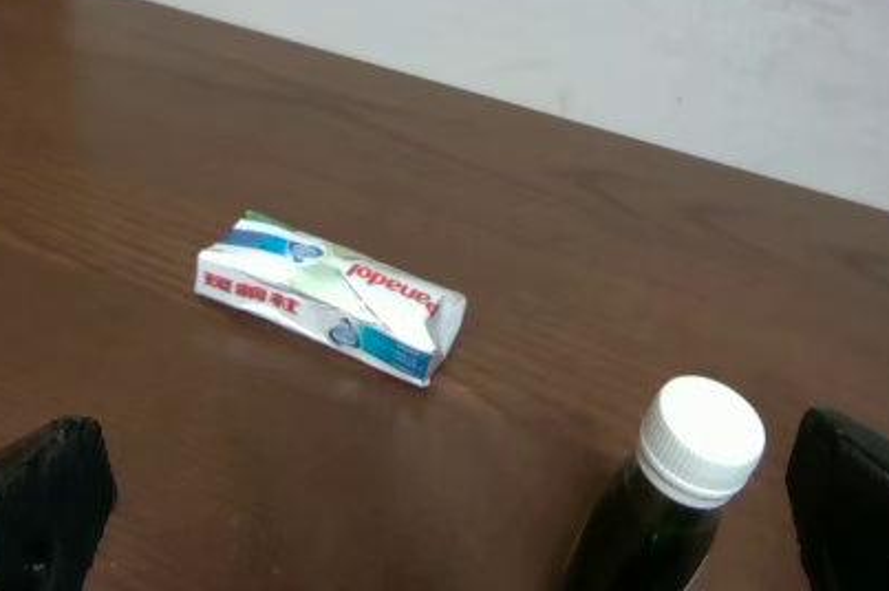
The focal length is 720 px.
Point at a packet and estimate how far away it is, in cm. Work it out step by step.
Location: (331, 296)
Edge pixels: (208, 247), (453, 346)
Apparent span = sqrt((453 - 208)**2 + (346 - 247)**2) = 264 px
Actual span ~ 12.5 cm
Distance from the camera = focal length * actual span / apparent span = 720 * 12.5 / 264 = 34.1 cm
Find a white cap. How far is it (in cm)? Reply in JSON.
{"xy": [676, 492], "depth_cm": 18.4}
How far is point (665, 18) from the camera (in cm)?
54.8
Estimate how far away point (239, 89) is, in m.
0.555
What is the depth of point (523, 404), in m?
0.332
